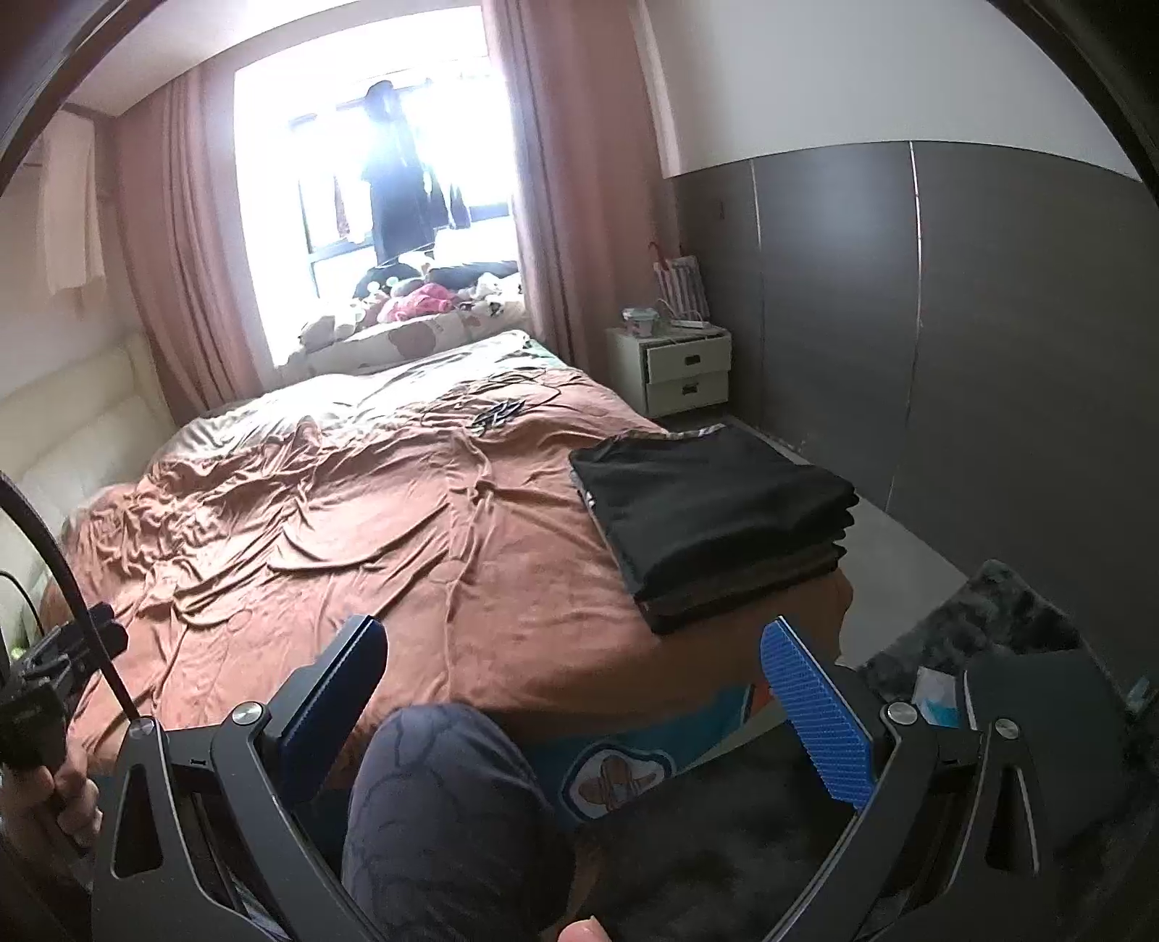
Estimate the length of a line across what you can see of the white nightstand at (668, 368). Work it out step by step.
Physical size ≈ 37.5 cm
Edge pixels: (668, 330), (669, 414)
Size in the image = √((669 - 668)² + (414 - 330)²) = 84 px
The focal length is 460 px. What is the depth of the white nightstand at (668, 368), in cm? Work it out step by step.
Depth = focal length · physical size / size in the image = 460 · 37.5 / 84 = 205.4 cm
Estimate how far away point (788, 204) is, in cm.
134.7
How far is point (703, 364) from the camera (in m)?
1.952
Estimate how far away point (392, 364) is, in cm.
181.6
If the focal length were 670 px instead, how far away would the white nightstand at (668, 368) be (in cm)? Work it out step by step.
Depth = focal length · physical size / size in the image = 670 · 37.5 / 84 = 299.1 cm
